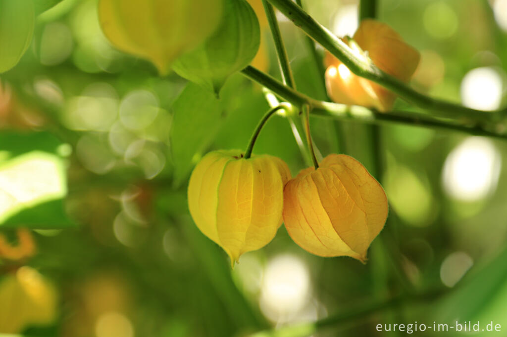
- I'm wondering whether the orange physalis husk at (237, 199) is less wide than 0.63 inches. Write 1 for yes and 0 for no.
= 0
- What size is the green stem at (309, 134) along its longest edge? Use inches. A rough figure will do.
= 1
- Find the distance between the green stem at (309, 134) and the camera. Use inches. A rough figure will do.
= 10
- What depth does the camera see the orange physalis husk at (237, 199) at? Use inches. A rough figure will do.
= 10
